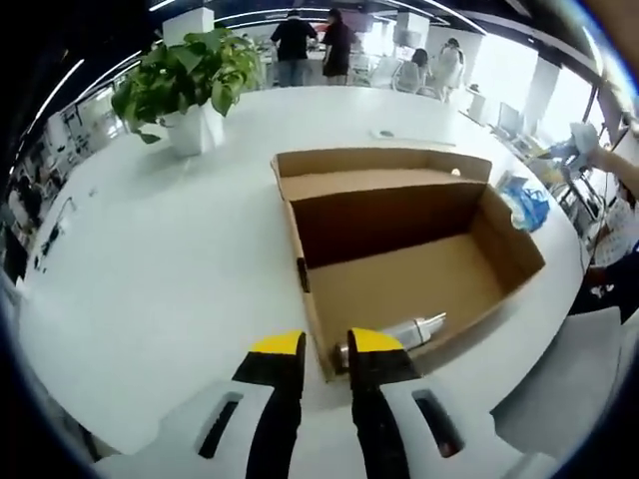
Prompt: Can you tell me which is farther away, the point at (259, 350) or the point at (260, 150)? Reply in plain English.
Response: That's the point at (260, 150).

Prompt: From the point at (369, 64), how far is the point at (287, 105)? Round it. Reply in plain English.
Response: About 392 centimetres, straight-line.

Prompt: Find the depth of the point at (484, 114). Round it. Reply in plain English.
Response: It's about 280 centimetres away.

